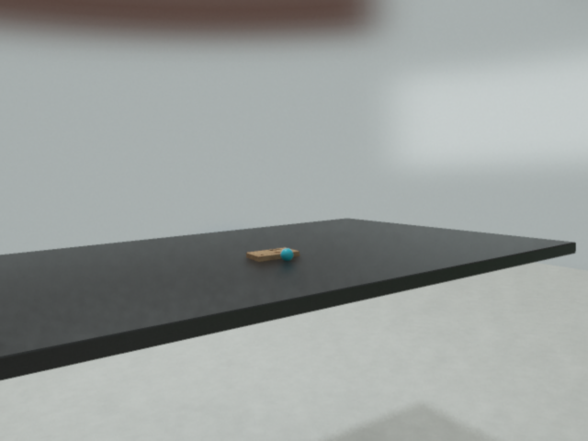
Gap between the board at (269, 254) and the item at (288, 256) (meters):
0.02
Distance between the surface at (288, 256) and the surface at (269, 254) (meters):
0.06
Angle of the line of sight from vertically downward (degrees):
84
